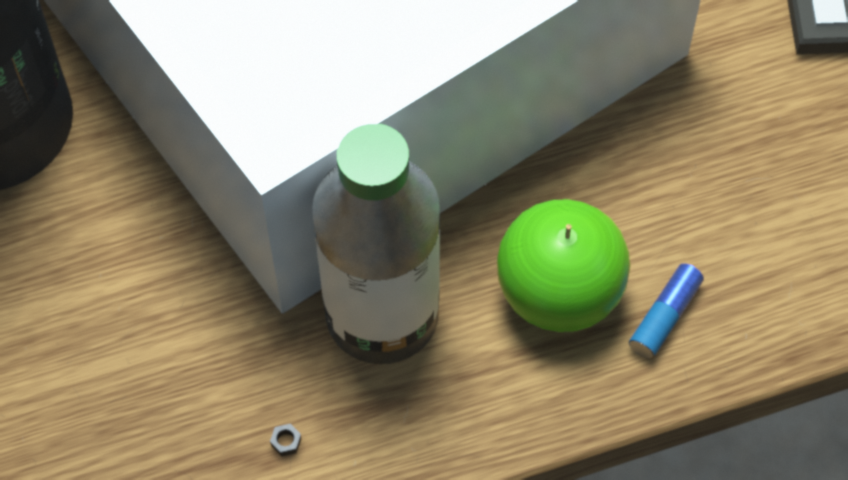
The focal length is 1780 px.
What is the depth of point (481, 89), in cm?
82.4
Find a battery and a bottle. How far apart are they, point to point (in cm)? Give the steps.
Battery: at (666, 311), depth ≈ 85.9 cm
Bottle: at (378, 248), depth ≈ 76.3 cm
Offset in the image plane ≈ 14.0 cm
Depth offset = 85.9 − 76.3 = 9.6 cm
Straight-line distance = √(offset in the image plane² + depth offset²) = √(14.0² + 9.6²) = 17.0 cm
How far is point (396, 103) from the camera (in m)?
0.791
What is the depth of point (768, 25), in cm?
95.4
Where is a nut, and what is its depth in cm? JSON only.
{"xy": [285, 431], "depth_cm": 84.2}
